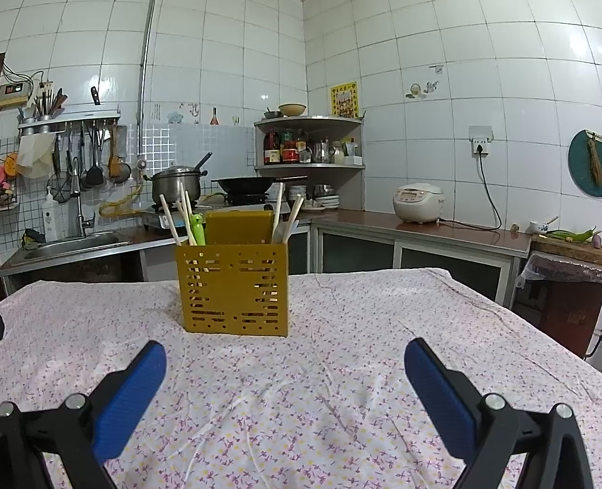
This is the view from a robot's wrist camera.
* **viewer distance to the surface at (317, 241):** 158 cm
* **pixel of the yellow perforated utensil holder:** (235, 290)
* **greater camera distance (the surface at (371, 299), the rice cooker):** the rice cooker
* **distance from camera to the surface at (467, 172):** 143 cm
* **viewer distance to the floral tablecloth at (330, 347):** 36 cm
